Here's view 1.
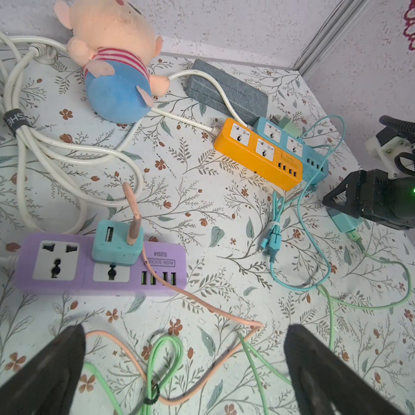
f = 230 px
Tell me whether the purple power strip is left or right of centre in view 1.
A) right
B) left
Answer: B
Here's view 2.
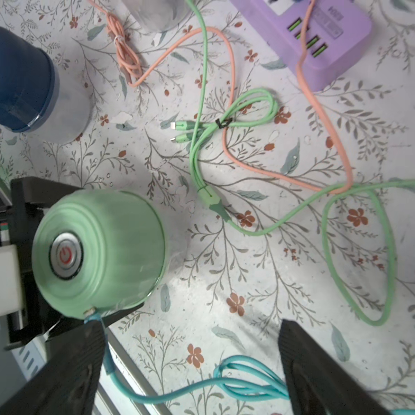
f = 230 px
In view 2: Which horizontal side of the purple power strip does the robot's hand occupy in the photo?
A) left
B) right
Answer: A
